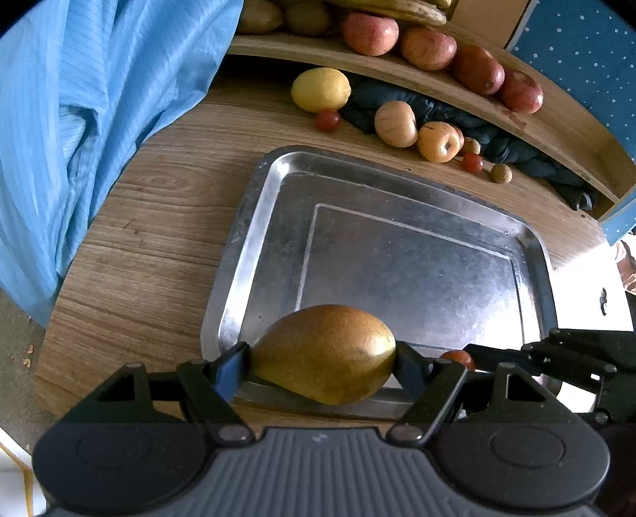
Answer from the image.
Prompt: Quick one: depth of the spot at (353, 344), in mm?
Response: The depth is 128 mm.

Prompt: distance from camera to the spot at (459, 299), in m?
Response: The depth is 0.219 m.

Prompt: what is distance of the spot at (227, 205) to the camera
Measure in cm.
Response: It's 21.8 cm away.

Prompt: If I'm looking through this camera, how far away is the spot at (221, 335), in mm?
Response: Depth: 161 mm.

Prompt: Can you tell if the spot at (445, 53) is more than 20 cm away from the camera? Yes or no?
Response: yes

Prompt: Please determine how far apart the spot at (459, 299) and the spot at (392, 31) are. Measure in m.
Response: My estimate is 0.285 m.

